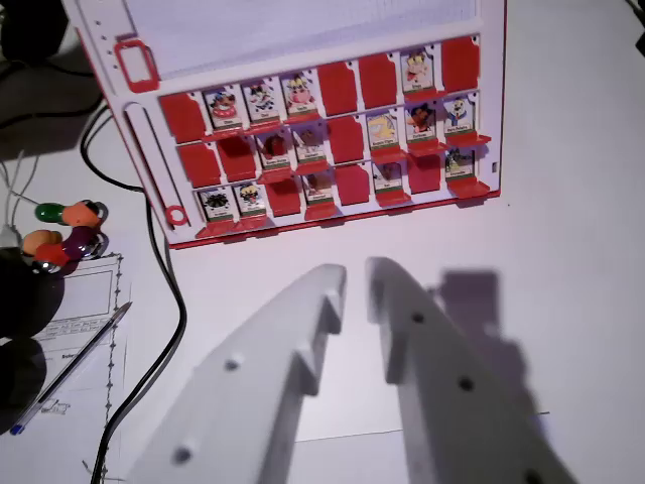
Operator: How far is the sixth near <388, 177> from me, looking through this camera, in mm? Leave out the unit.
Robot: 306
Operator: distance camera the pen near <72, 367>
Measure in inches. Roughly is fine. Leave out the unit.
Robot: 12
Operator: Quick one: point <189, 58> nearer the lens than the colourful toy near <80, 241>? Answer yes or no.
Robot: Yes
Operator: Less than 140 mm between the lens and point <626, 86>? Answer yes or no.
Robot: No
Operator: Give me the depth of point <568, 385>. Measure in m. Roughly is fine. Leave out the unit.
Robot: 0.26
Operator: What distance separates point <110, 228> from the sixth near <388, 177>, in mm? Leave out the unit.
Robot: 280
